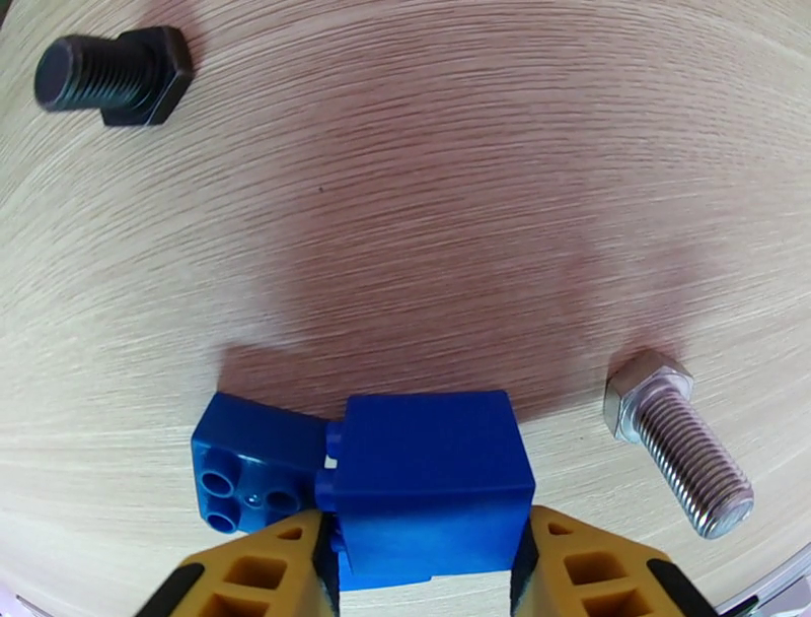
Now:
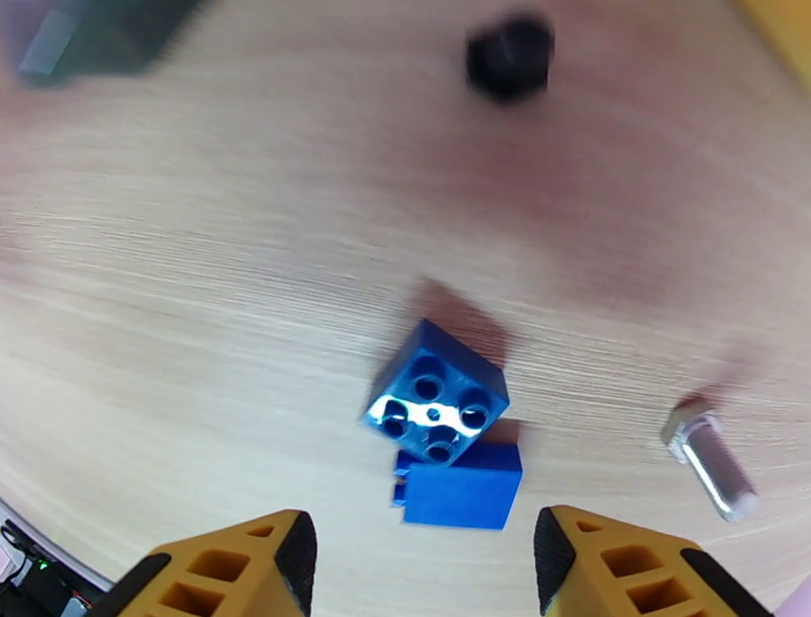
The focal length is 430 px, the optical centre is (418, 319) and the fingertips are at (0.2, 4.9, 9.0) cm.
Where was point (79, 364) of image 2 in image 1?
[42, 505]
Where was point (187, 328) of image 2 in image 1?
[74, 457]
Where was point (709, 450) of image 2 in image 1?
[674, 430]
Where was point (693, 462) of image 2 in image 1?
[653, 450]
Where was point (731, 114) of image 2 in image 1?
out of view
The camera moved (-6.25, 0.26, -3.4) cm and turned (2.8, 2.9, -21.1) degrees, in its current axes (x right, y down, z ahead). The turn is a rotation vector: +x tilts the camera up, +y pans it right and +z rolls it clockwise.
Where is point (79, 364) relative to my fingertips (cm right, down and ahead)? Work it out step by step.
Match in image 1: (42, 505)
Lens distortion: too large to triangulate
Depth ≈ 14.8 cm
Right of the camera ≈ -15.9 cm
Down from the camera ≈ 2.1 cm
From the fingertips = (right, down, depth) - fingertips = (-15.9, 2.1, 14.8) - (0.2, 4.9, 9.0) = (-16.1, -2.8, 5.8) cm
Between the fingers? no
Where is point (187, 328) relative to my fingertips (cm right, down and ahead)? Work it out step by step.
Match in image 1: (74, 457)
Lens distortion: too large to triangulate
Depth ≈ 13.7 cm
Right of the camera ≈ -8.3 cm
Down from the camera ≈ 0.3 cm
From the fingertips = (right, down, depth) - fingertips = (-8.3, 0.3, 13.7) - (0.2, 4.9, 9.0) = (-8.5, -4.6, 4.7) cm
Between the fingers? no
